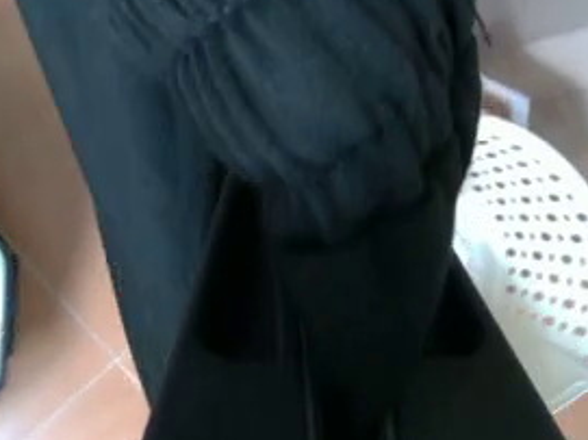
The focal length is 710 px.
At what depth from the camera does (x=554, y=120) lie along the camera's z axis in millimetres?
1209

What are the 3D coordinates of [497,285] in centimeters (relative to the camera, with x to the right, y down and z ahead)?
(35.3, 11.1, 124.7)

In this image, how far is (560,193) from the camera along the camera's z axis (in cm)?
102.4

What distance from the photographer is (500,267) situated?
4.085 ft

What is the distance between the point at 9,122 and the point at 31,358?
14.84 inches

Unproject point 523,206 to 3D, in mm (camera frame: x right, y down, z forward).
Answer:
(359, -22, 1117)

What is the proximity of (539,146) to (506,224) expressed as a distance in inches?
10.05

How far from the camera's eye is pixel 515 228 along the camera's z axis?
118.3 cm

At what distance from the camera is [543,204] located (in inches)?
42.22

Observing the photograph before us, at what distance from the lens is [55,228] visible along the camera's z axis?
1.106 m

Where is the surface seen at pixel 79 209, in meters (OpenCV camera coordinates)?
(-0.348, -0.018, 1.114)

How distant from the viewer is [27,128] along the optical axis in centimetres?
109.0

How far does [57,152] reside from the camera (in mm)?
1103

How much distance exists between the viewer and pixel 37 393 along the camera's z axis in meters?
1.106
